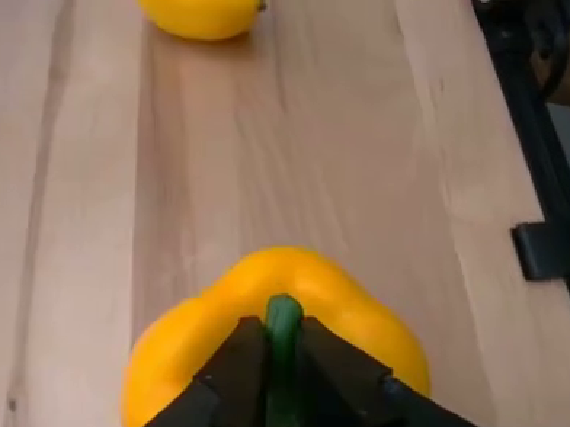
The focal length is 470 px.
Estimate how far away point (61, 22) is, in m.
0.257
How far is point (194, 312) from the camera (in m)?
0.115
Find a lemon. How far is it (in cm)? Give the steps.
Position in the image: (217, 22)
Edge pixels: (149, 18), (255, 18)
Span in pixels = 255 - 149 = 106 px
Physical span ≈ 5.3 cm
Distance = focal length · physical span / span in pixels = 470 · 5.3 / 106 = 23.5 cm
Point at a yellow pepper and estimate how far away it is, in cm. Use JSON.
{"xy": [178, 343], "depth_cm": 11.0}
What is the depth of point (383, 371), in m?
0.076
